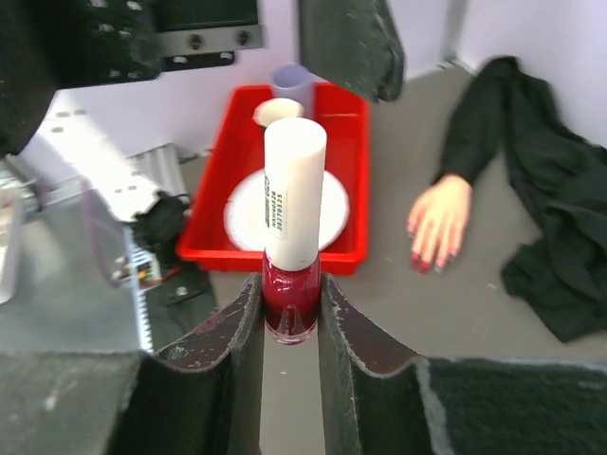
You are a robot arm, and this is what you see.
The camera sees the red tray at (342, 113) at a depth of 82.9 centimetres.
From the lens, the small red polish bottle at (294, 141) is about 8.8 centimetres away.
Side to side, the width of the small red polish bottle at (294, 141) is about 1.6 centimetres.
